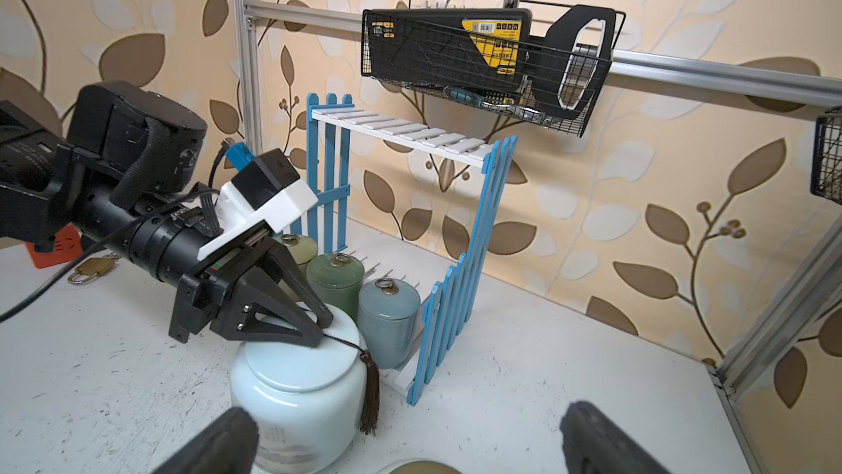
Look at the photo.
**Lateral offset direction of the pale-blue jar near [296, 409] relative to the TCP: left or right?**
From what I can see, left.

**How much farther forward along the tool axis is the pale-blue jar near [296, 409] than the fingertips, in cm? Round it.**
10 centimetres from the fingertips.

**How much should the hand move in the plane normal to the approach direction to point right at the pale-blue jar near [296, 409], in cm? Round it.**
It's 9 centimetres to the left and 13 centimetres down in the gripper's frame.

